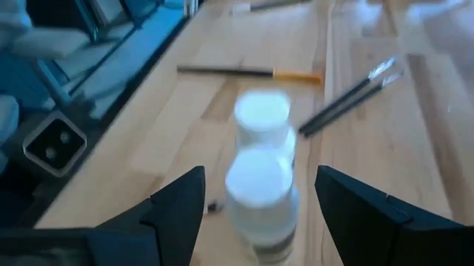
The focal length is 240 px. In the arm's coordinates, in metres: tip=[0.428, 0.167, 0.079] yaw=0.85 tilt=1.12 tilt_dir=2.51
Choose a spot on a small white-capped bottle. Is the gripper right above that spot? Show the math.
Small white-capped bottle: at (262, 192)
Going straight down, the gripper lands at: (264, 173)
Error right in the image ≈ 0.000 m
Error up in the image ≈ -0.018 m
Image right, in the arm's axes = (cos(yaw), sin(yaw)) = (cos(0.85), sin(0.85)) = (0.660, 0.751)
Image up, in the arm's axes = (-sin(yaw), cos(yaw)) = (-0.751, 0.660)
Move = error right × image right + error up × image up = 0.000 × (0.660, 0.751) + (-0.018) × (-0.751, 0.660) = (0.014, -0.012) m
Target = tip + move = (0.428, 0.167) + (0.014, -0.012) = (0.442, 0.155) m
Distance to move = √(0.014² + (-0.012)²) = 0.018 m
Lined up (within 0.02 m)? 0.018 < 0.02, so yes
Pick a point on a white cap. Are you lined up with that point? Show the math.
White cap: at (262, 106)
Going straight down, the gripper lands at: (264, 173)
Error right in the image ≈ 0.002 m
Error up in the image ≈ 0.027 m
Image right, in the arm's axes = (cos(yaw), sin(yaw)) = (cos(0.85), sin(0.85)) = (0.660, 0.751)
Image up, in the arm's axes = (-sin(yaw), cos(yaw)) = (-0.751, 0.660)
Move = error right × image right + error up × image up = 0.002 × (0.660, 0.751) + 0.027 × (-0.751, 0.660) = (-0.019, 0.019) m
Target = tip + move = (0.428, 0.167) + (-0.019, 0.019) = (0.409, 0.186) m
Distance to move = √((-0.019)² + 0.019²) = 0.027 m
Lined up (within 0.02 m)? 0.027 ≥ 0.02, so no
